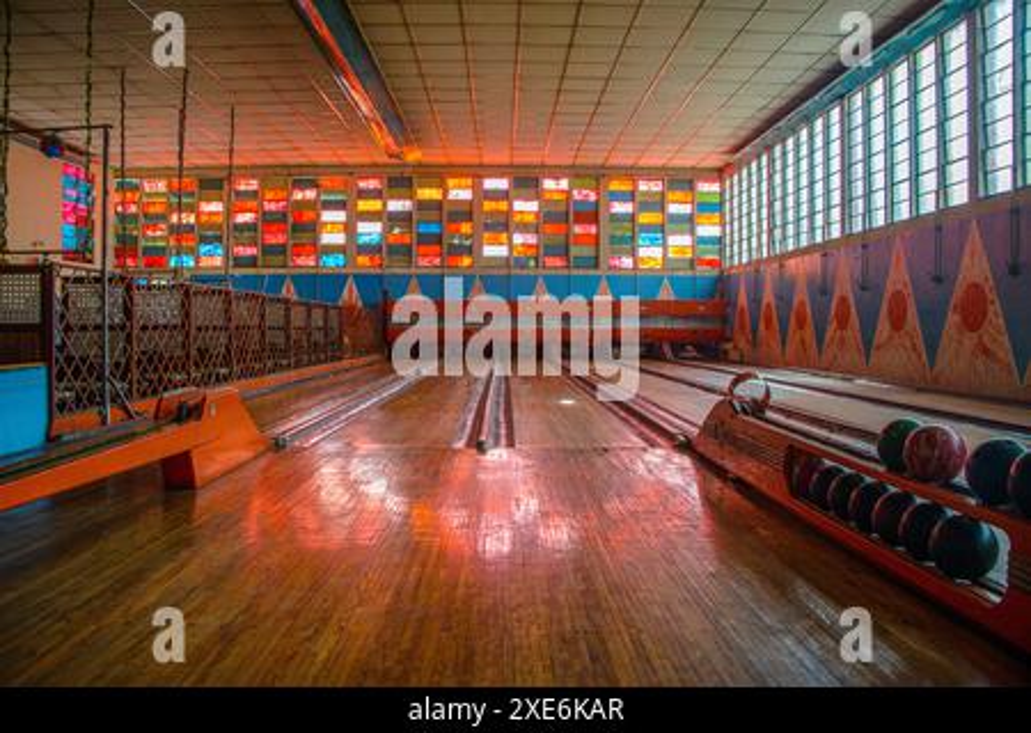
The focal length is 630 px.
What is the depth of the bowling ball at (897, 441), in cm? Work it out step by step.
Endpoints: (904, 418), (888, 469)
Actual size ≈ 24.7 cm
Size in pixels = sqrt((904 - 888)^2 + (469 - 418)^2) = 53 px
Depth = focal length * actual size / size in pixels = 630 * 24.7 / 53 = 293.6 cm
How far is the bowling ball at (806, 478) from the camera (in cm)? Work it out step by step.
Endpoints: (815, 456), (794, 496)
Actual size ≈ 26.3 cm
Size in pixels = sqrt((815 - 794)^2 + (496 - 456)^2) = 45 px
Depth = focal length * actual size / size in pixels = 630 * 26.3 / 45 = 368.2 cm
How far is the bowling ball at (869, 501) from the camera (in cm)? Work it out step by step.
Endpoints: (877, 481), (855, 527)
Actual size ≈ 24.5 cm
Size in pixels = sqrt((877 - 855)^2 + (527 - 481)^2) = 51 px
Depth = focal length * actual size / size in pixels = 630 * 24.5 / 51 = 302.6 cm
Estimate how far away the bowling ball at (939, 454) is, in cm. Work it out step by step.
Endpoints: (902, 454), (967, 454)
Actual size ≈ 26.7 cm
Size in pixels = 967 - 902 = 65 px
Depth = focal length * actual size / size in pixels = 630 * 26.7 / 65 = 258.8 cm
